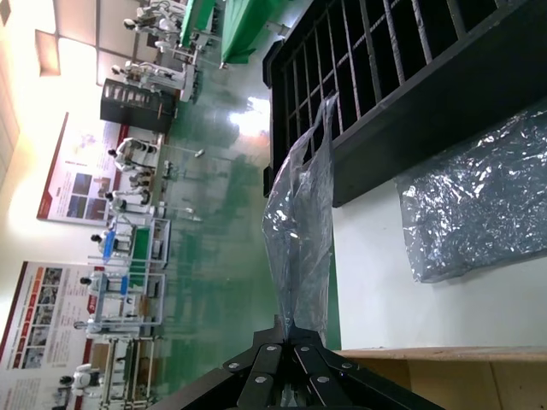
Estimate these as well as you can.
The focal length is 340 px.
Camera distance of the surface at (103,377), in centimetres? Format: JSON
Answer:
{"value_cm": 572.7}
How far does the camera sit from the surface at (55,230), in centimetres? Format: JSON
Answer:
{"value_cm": 681.9}
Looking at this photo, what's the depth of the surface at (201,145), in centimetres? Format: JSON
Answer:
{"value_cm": 563.7}
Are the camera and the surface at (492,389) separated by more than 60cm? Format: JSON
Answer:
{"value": false}
